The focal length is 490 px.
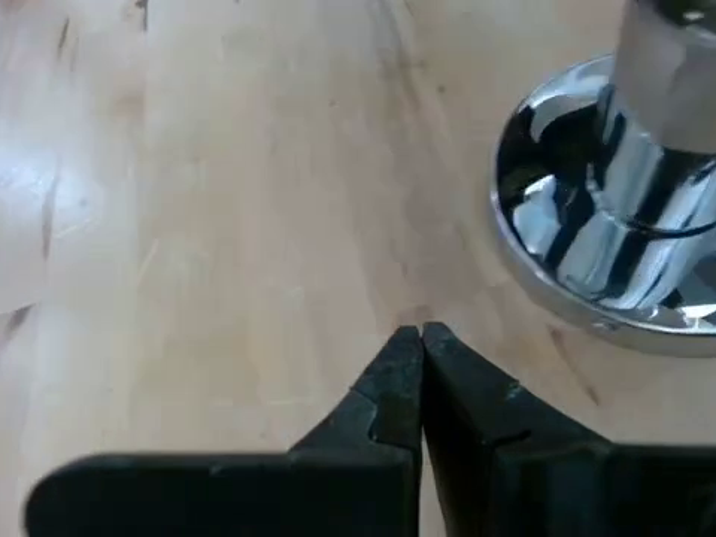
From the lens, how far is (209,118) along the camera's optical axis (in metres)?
0.221

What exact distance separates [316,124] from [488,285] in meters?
0.101

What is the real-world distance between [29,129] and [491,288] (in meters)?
0.249

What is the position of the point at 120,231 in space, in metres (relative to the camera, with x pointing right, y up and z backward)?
(-0.099, 0.015, -0.204)

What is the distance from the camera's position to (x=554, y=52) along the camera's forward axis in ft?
0.607

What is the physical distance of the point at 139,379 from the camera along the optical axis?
0.558 ft

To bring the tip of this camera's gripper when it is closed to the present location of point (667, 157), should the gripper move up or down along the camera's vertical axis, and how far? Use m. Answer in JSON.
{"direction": "up", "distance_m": 0.043}

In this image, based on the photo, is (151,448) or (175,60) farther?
(175,60)

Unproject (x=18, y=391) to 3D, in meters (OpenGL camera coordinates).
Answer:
(-0.126, -0.046, -0.181)

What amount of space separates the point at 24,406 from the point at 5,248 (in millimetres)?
80

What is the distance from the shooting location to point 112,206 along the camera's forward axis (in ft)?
0.697

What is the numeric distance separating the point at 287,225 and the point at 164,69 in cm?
12.8

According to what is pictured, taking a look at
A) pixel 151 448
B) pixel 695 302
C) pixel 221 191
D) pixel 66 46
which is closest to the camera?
pixel 695 302

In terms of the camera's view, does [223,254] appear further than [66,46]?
No

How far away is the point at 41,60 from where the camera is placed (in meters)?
0.282

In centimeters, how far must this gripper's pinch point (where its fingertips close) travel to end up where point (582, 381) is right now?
5.6

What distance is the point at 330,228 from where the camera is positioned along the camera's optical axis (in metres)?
0.177

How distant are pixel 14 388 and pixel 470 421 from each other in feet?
0.614

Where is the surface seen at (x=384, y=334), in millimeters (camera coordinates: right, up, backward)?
(8, -21, -154)

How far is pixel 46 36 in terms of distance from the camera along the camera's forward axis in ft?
0.959

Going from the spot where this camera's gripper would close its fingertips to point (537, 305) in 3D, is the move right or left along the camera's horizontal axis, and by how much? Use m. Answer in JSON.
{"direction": "right", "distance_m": 0.040}

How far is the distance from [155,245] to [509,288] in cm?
13.7

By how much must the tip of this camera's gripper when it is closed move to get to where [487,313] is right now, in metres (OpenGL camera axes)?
(0.026, 0.005, -0.038)

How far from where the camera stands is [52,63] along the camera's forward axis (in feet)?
0.908

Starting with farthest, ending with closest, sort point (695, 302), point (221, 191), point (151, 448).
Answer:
point (221, 191)
point (151, 448)
point (695, 302)

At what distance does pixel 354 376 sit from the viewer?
15.0 centimetres

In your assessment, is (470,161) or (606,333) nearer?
(606,333)
